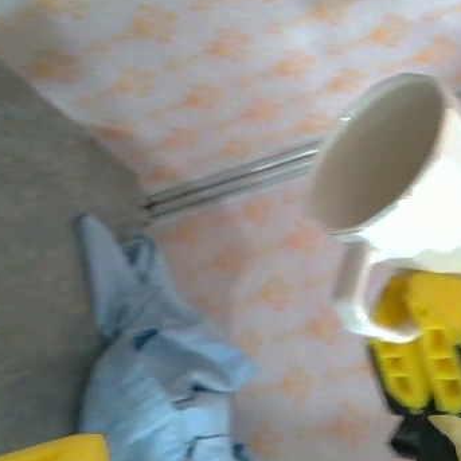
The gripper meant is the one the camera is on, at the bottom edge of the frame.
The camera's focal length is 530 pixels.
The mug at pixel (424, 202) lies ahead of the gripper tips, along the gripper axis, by 0.13 m.
